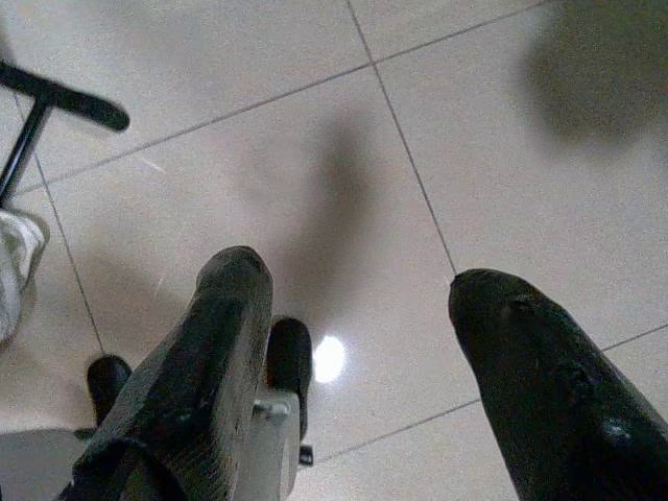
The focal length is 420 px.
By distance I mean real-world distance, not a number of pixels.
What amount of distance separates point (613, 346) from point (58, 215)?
0.90 metres

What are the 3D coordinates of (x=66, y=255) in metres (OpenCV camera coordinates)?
(-0.421, 0.009, 0.660)

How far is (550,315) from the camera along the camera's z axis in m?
0.07

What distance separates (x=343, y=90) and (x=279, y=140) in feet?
0.43

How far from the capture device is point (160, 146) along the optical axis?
66.1cm

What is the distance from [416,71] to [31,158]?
624mm

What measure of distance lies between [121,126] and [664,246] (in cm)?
87.9

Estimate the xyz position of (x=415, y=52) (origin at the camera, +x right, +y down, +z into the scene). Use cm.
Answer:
(13.1, -31.3, 66.8)

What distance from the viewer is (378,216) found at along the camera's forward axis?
0.66 meters

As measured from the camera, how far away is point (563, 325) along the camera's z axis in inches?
2.79

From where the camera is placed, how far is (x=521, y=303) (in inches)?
3.03

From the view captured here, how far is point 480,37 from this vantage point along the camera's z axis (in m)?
0.67

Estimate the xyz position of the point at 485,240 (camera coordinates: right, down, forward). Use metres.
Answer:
(0.240, -0.013, 0.664)

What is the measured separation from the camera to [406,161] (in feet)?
2.18

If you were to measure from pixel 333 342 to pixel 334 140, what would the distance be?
31.9 cm

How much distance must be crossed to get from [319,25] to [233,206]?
12.56 inches

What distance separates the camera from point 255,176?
663mm

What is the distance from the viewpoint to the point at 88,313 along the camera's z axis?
2.165 ft
